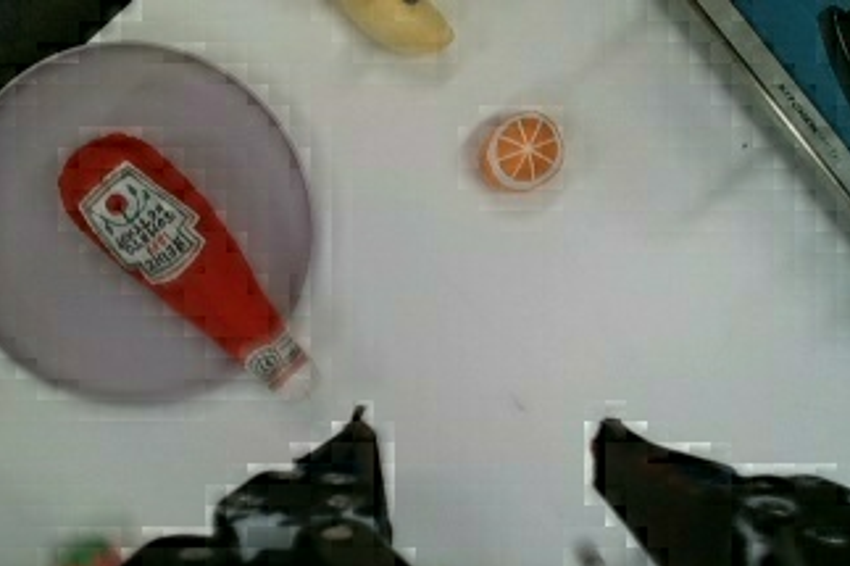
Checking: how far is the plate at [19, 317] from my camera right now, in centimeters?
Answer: 55.0
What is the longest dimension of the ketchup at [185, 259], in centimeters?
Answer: 20.4
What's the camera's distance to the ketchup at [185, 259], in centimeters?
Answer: 50.6
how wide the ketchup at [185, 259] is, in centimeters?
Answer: 5.8
